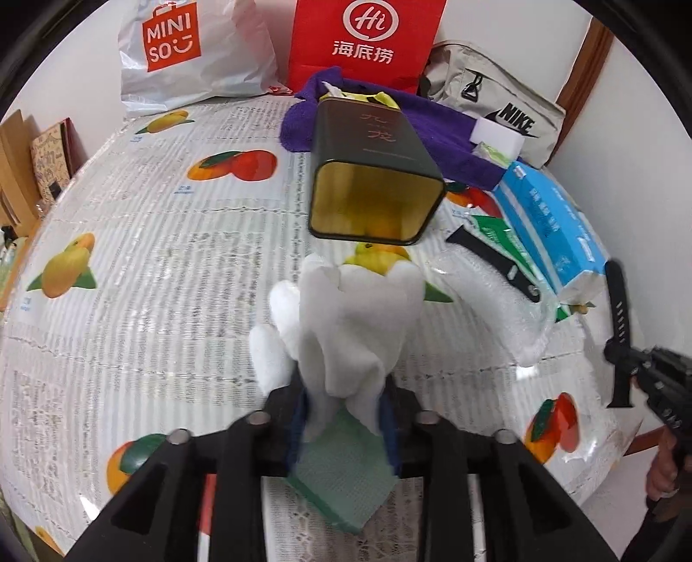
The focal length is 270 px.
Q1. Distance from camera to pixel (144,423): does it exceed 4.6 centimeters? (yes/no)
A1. yes

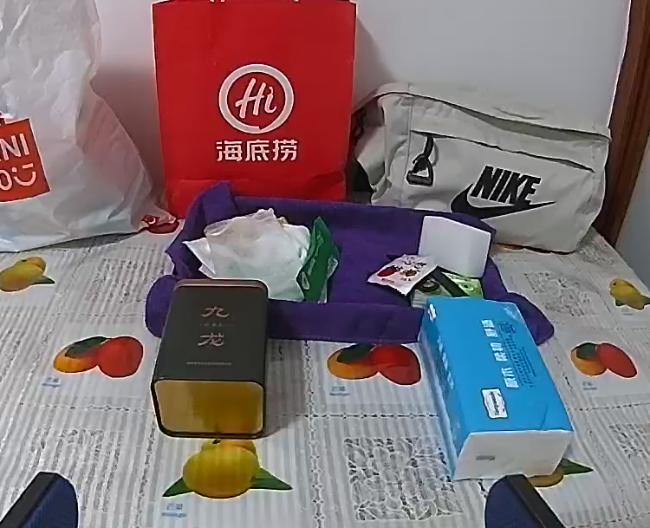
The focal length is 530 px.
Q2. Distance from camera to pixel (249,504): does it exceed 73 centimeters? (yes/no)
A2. no

